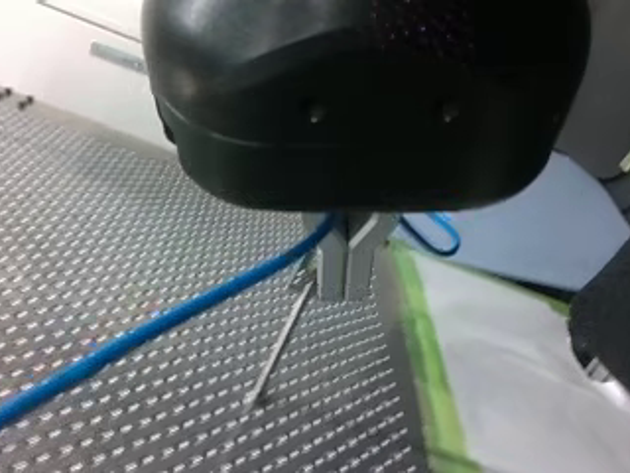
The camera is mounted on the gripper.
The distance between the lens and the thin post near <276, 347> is 44.7 centimetres.
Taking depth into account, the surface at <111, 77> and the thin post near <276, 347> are 98.3 centimetres apart.
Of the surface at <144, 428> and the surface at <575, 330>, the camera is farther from the surface at <575, 330>.
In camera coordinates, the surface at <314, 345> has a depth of 56.3 centimetres.
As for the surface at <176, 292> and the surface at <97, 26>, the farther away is the surface at <97, 26>.
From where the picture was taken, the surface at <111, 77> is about 124.7 centimetres away.
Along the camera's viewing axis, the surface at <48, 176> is 64.2 centimetres out.
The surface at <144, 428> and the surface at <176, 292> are 17.2 centimetres apart.
